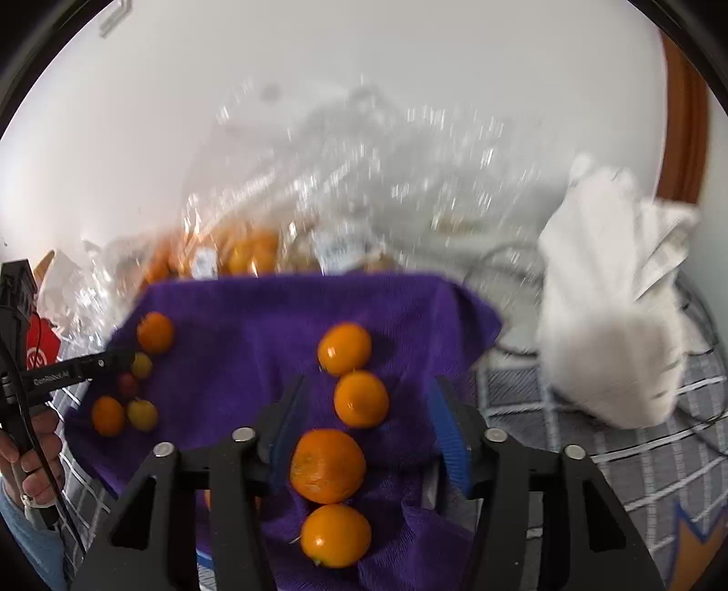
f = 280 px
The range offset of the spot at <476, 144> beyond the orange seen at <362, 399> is 6.8 centimetres.
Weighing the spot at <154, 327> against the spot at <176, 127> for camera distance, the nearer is the spot at <154, 327>.
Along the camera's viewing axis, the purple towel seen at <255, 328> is 22.7 centimetres out.
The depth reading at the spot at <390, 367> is 18.3 centimetres.
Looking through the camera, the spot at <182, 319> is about 24.6 centimetres away.
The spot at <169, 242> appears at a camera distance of 33.6 centimetres.
